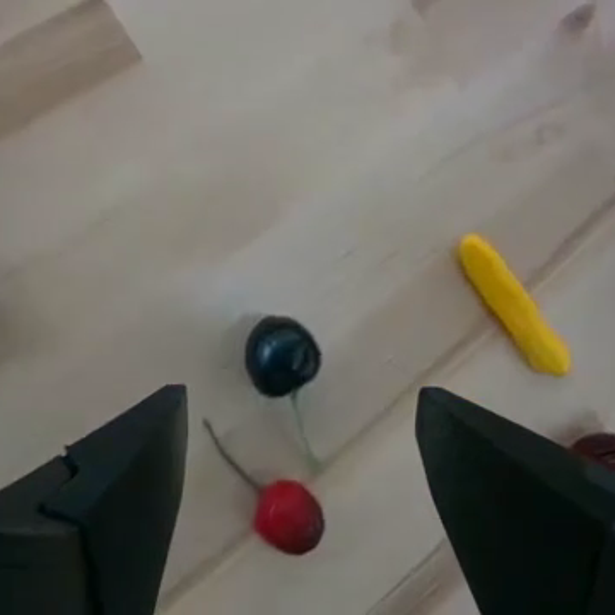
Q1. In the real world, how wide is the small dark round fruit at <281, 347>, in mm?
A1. about 22 mm

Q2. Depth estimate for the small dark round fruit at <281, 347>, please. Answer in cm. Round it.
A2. about 16 cm

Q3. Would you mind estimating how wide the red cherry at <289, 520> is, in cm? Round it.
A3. about 2 cm

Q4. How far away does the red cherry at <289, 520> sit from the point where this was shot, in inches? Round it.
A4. about 7 in

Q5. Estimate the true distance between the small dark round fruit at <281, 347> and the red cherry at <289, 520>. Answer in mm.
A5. about 53 mm

